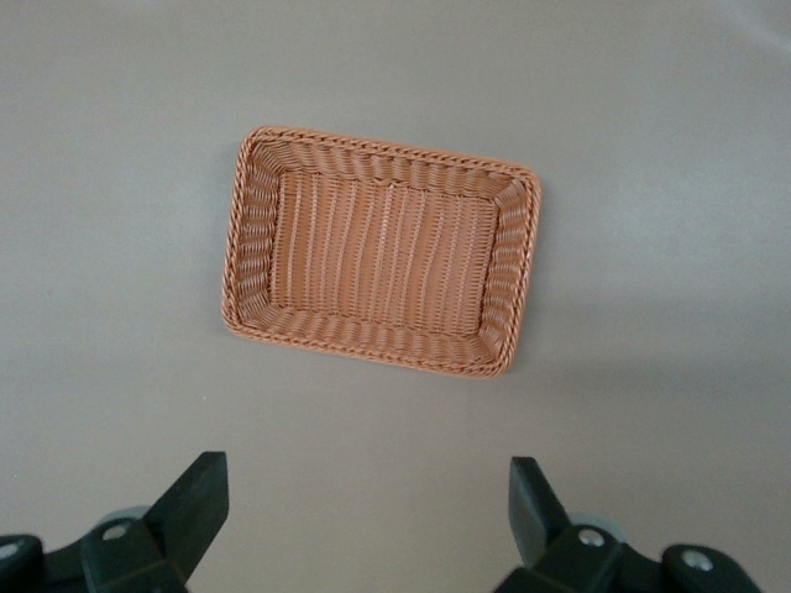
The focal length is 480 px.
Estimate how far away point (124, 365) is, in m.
0.632
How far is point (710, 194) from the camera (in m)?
0.577
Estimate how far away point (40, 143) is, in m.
0.608
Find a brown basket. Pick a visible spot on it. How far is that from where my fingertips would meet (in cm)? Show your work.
Where the fingertips would meet: pixel (369, 482), depth: about 16.4 cm
Brown basket: pixel (383, 252), depth: about 60.2 cm
Ahead = object depth - fingertip depth = 60.2 - 16.4 = 43.8 cm
Right of the fingertips: about -0.9 cm
Down from the fingertips: about -12.4 cm
Straight-line distance = sqrt(ahead^2 + right^2 + down^2) = sqrt(43.8^2 + (-0.9)^2 + (-12.4)^2) = 45.5 cm
